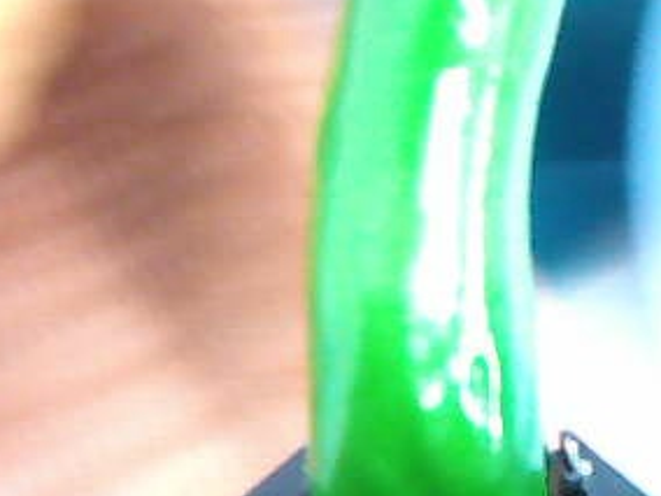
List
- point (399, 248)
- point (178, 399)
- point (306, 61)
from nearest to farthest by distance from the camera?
1. point (399, 248)
2. point (306, 61)
3. point (178, 399)

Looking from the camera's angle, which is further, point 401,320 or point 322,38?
point 322,38

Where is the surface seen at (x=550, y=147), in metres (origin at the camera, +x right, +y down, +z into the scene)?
(0.066, -0.030, 0.311)

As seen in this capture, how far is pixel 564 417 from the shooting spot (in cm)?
30.3

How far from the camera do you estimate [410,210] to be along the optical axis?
9.6 centimetres

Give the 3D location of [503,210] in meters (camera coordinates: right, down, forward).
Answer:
(0.016, -0.004, 0.099)

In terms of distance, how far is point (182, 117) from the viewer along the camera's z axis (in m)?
0.290

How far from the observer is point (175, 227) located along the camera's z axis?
296 millimetres

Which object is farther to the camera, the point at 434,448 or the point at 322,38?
the point at 322,38

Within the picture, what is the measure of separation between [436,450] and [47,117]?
226mm

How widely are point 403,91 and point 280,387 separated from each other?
0.200 metres

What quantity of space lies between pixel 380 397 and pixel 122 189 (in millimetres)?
211

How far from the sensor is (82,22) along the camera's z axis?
0.299 metres

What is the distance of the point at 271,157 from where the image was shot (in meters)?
0.274

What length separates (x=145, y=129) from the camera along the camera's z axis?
299mm

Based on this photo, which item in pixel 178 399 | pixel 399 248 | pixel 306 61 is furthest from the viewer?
pixel 178 399

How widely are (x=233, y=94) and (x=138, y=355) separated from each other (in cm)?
7.3

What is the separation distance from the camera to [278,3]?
265 mm

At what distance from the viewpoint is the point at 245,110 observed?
0.275m

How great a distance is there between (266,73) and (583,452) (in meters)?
0.166

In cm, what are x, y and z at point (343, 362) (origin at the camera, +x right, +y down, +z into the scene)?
(0.1, 1.1, 10.0)
